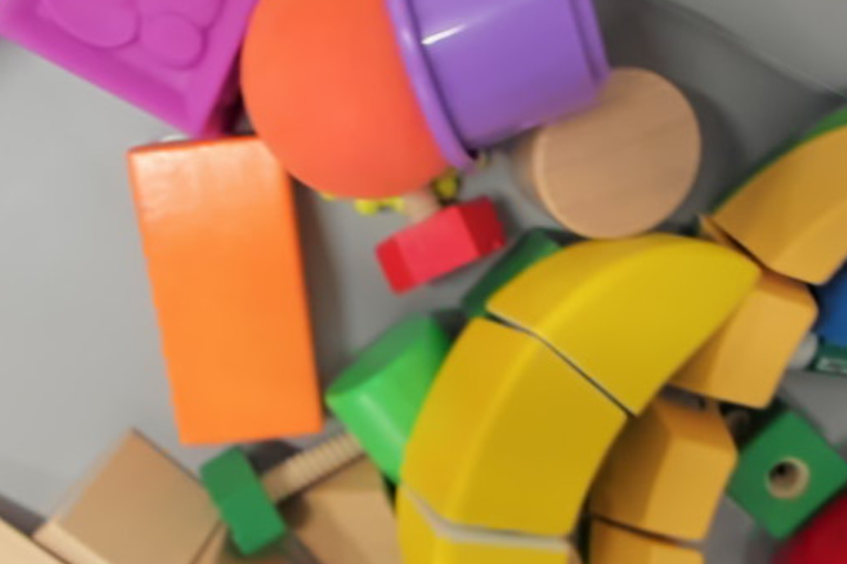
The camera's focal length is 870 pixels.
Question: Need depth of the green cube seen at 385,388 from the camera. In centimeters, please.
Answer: 24.2 cm

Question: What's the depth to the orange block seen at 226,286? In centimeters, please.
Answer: 25.4 cm

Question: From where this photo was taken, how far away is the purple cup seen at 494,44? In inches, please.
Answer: 7.1 in

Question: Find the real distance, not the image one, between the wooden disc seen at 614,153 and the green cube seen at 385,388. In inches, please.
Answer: 3.4 in

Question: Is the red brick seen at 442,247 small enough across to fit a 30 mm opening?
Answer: Yes

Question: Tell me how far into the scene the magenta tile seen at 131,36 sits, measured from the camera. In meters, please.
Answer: 0.206 m

